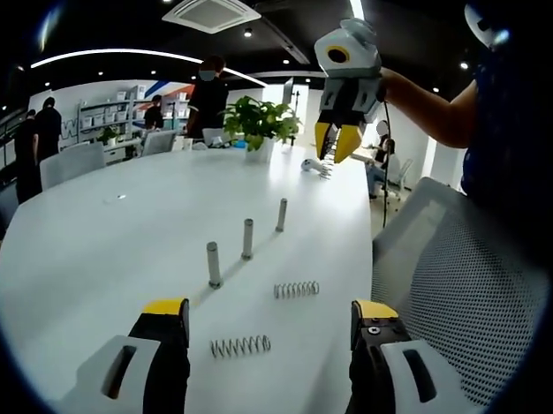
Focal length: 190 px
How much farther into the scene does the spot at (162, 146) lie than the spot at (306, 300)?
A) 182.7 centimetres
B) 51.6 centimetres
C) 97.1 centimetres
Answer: C
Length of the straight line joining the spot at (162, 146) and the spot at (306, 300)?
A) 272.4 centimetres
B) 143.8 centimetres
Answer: B
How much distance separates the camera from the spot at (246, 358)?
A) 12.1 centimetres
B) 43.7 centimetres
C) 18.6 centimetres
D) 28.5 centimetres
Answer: A
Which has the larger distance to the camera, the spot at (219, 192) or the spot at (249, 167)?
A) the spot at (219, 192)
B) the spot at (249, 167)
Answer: B
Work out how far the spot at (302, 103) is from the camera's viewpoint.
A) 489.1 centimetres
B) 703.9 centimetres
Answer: A
